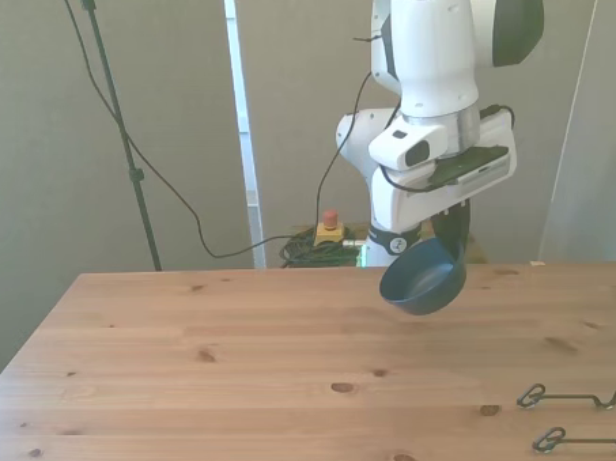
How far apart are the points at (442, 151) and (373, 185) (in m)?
0.089
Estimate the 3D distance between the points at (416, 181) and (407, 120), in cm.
7.0
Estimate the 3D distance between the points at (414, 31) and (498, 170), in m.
0.219
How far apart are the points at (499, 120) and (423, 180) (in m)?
0.126
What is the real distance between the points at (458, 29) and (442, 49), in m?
0.024
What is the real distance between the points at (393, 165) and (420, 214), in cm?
8.5
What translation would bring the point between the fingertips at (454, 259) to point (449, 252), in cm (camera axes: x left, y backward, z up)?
1.2, 1.8, 0.8
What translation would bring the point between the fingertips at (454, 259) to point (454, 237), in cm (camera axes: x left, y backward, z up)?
0.9, 3.5, 2.6
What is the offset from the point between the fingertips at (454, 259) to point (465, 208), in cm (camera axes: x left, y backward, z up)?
-0.1, 4.9, 6.1
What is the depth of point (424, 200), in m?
0.647
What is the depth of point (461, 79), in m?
0.565
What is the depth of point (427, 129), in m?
0.593
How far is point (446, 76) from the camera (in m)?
0.556
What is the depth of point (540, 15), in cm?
59.6
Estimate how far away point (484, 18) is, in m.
0.593
